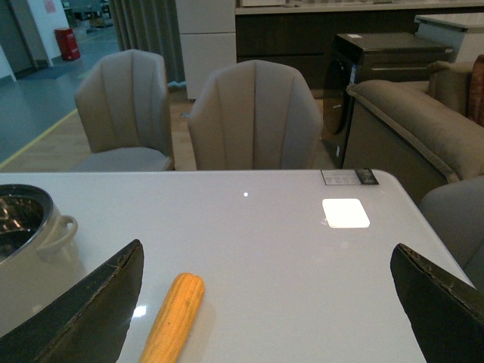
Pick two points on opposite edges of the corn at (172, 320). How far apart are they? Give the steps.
Actual size ≈ 4.9 cm
Edge pixels: (158, 314), (191, 328)
Size in pixels = √((191 − 158)² + (328 − 314)²) = 36 px
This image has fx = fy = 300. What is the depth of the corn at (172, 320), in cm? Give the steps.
Distance from the camera = focal length × actual size / size in pixels = 300 × 4.9 / 36 = 40.8 cm
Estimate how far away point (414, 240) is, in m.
0.61
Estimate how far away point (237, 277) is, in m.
0.53
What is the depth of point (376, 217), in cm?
66.9
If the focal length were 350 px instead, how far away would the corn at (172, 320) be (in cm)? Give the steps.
Distance from the camera = focal length × actual size / size in pixels = 350 × 4.9 / 36 = 47.6 cm
